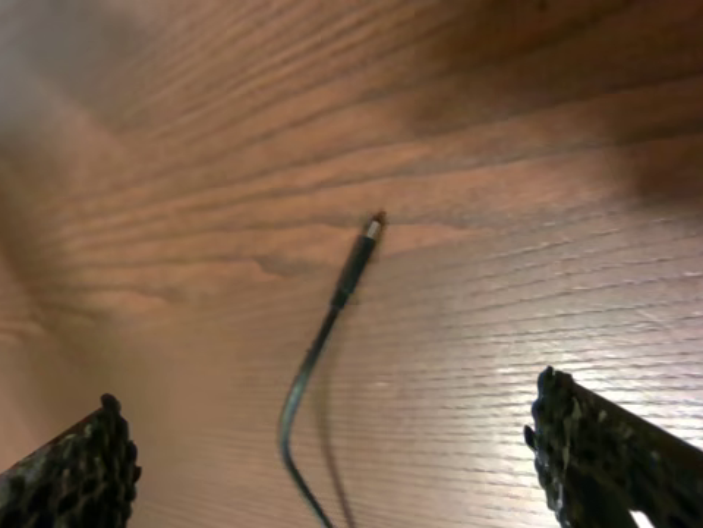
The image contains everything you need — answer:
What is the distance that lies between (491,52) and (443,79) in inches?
0.68

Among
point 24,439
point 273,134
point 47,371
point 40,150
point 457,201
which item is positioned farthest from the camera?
point 24,439

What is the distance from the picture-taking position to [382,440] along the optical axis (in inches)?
8.10

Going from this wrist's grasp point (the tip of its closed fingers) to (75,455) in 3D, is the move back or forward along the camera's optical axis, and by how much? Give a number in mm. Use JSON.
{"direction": "back", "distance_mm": 21}

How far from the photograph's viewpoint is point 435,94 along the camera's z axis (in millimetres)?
167

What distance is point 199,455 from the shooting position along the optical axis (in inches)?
10.96

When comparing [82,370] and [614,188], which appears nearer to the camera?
[614,188]

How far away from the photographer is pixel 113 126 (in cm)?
26.5

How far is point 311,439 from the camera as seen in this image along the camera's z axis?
0.228 meters

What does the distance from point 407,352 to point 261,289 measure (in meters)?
0.078

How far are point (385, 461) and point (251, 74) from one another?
0.179 m

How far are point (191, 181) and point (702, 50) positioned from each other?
0.674ft

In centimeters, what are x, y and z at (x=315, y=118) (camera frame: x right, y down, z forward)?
(-1.5, -6.0, 19.4)

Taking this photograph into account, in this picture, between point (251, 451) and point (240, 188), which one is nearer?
point (240, 188)

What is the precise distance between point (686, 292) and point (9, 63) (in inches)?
16.04

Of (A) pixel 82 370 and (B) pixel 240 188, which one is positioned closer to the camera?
(B) pixel 240 188

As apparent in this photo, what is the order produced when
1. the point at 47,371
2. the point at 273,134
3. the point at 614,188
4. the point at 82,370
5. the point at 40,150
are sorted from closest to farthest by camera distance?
the point at 614,188
the point at 273,134
the point at 40,150
the point at 82,370
the point at 47,371

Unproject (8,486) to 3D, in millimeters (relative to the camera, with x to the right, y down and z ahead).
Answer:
(-48, 31, 63)

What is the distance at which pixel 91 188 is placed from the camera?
288 mm

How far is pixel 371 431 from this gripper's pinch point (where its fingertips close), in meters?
0.121

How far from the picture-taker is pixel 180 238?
251 mm

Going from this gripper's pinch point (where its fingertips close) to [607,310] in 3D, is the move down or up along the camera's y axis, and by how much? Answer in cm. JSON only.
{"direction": "up", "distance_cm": 2.0}

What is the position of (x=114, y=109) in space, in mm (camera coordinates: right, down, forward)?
(-136, -89, 261)

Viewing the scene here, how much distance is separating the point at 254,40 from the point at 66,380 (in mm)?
302

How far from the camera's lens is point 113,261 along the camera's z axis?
0.290 m

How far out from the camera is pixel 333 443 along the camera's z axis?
8.69 inches

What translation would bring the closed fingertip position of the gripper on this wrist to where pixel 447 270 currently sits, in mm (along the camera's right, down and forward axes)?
(42, -32, 82)
